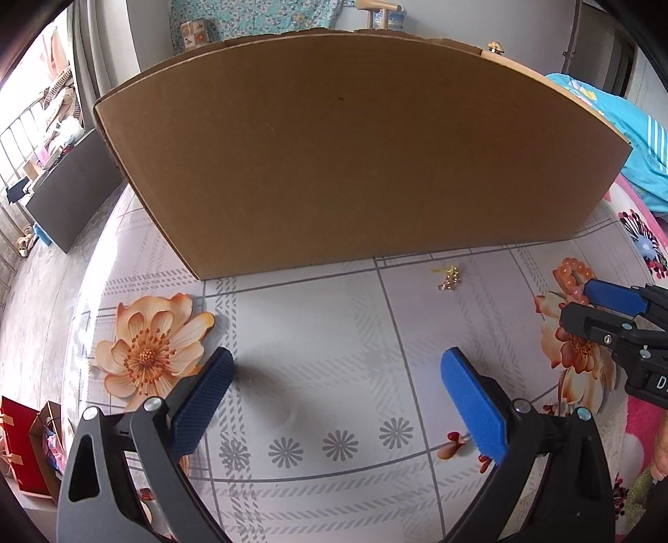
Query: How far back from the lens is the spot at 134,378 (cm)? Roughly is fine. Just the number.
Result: 10
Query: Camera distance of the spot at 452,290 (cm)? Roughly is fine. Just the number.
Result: 13
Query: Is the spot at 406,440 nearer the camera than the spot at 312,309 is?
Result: yes
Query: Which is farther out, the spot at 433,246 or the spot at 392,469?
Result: spot at 433,246
